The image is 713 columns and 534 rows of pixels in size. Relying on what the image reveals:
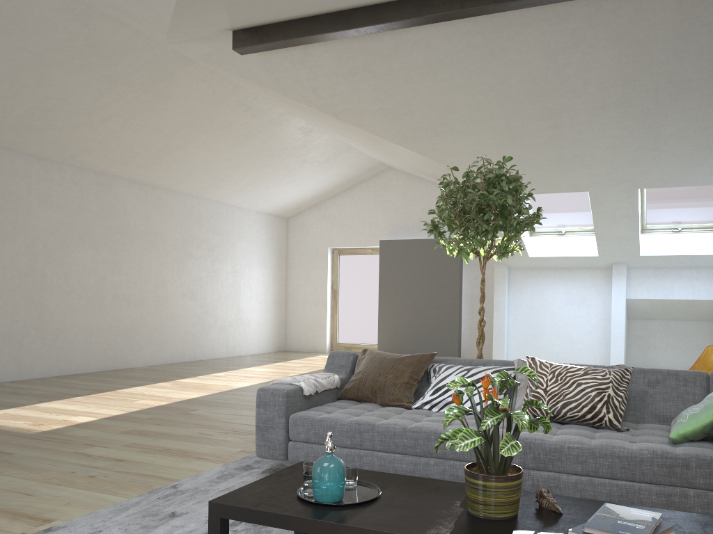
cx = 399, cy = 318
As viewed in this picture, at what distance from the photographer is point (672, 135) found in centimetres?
655

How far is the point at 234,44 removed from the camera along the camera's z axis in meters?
6.02

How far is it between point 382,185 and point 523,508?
34.6 feet

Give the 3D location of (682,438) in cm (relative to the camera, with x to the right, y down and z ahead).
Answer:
(127, 54, 277)

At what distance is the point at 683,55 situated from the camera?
5.52 m

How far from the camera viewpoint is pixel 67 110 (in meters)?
7.00

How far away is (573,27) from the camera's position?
5410 mm

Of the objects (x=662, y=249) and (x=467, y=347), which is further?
(x=467, y=347)

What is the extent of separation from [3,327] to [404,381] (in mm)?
6001

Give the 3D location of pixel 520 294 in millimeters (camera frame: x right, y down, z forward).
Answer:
(2010, -394, 10250)

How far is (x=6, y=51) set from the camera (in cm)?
583

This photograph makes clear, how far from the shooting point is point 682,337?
10.1 metres

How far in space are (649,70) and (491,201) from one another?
3.02 m

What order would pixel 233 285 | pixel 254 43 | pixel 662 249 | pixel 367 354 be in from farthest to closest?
1. pixel 233 285
2. pixel 662 249
3. pixel 254 43
4. pixel 367 354

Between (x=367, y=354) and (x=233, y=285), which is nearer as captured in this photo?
(x=367, y=354)

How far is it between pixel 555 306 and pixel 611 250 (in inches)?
52.7

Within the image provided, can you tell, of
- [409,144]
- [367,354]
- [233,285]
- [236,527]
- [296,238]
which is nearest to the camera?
[236,527]

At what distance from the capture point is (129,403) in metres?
6.01

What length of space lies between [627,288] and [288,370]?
5.36 meters

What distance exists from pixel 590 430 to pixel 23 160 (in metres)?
7.52

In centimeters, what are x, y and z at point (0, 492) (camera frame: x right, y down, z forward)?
(-206, 90, 319)

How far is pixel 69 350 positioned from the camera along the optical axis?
8.19m
